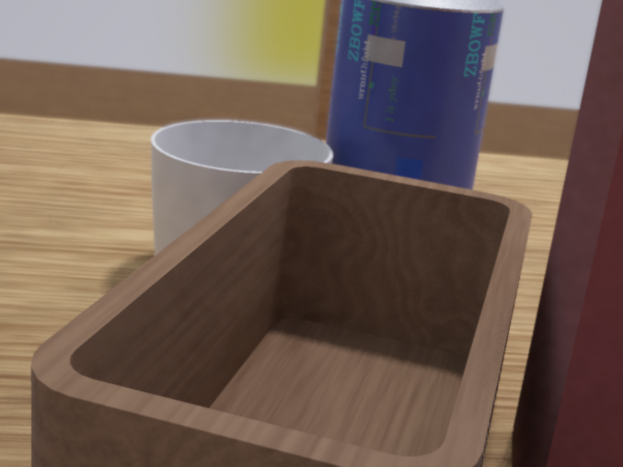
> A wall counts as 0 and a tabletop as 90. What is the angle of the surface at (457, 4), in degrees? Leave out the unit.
44
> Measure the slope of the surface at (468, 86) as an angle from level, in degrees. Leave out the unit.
90
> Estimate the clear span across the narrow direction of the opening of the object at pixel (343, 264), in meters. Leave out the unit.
0.07
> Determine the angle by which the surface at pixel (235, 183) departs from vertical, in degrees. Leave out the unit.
2
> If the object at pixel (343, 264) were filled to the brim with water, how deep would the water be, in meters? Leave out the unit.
0.06
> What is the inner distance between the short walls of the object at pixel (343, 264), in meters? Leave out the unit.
0.16
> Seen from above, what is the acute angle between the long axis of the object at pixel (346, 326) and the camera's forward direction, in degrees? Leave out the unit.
14
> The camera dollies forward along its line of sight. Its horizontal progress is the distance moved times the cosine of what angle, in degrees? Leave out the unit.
21
